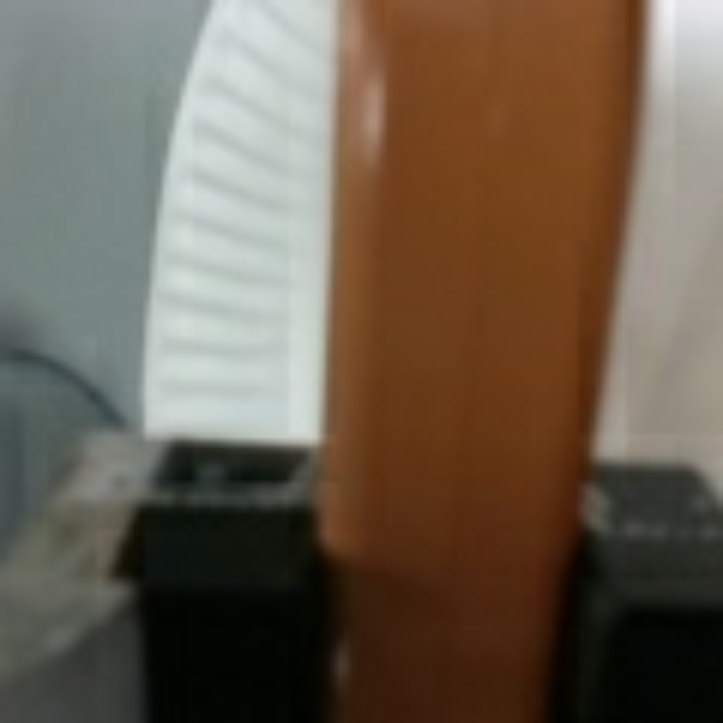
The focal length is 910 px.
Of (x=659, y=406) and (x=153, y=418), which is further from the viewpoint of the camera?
(x=153, y=418)

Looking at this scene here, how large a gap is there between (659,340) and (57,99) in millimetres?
208

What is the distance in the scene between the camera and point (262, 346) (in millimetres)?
187

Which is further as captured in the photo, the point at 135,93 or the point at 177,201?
the point at 135,93

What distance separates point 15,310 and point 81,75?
8.0 cm

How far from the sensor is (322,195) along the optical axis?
176mm

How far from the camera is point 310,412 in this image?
18.5cm

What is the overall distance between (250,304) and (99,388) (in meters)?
0.09

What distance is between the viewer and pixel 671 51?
0.375 feet

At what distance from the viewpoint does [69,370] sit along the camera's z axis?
10.56 inches

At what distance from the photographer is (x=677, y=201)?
120mm

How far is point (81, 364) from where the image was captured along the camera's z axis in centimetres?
26.3

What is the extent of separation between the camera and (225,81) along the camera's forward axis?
0.582 feet

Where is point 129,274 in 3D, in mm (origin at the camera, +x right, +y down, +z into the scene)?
(-70, -31, 245)

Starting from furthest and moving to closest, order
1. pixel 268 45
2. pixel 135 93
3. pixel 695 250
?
pixel 135 93
pixel 268 45
pixel 695 250

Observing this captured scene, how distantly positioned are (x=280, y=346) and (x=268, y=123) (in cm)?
4.3

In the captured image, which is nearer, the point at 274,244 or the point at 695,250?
the point at 695,250

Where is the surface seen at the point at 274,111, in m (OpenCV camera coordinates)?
(-0.022, -0.053, 0.174)

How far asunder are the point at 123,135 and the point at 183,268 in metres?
0.07

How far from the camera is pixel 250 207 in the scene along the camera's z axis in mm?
182

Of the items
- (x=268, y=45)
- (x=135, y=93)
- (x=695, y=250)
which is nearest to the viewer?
(x=695, y=250)

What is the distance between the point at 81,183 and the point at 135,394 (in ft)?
0.22

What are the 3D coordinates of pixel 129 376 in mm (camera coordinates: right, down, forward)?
(-70, -4, 245)
